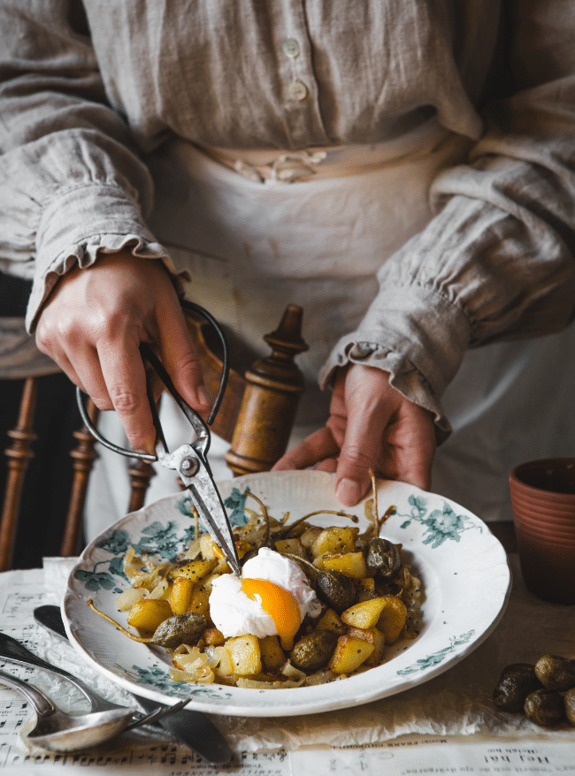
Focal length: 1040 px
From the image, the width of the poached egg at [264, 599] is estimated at 5.9 cm.
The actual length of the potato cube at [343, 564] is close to 3.2 cm.
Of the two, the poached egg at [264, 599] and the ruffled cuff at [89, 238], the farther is the ruffled cuff.
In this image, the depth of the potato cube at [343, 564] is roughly 62.3 cm.
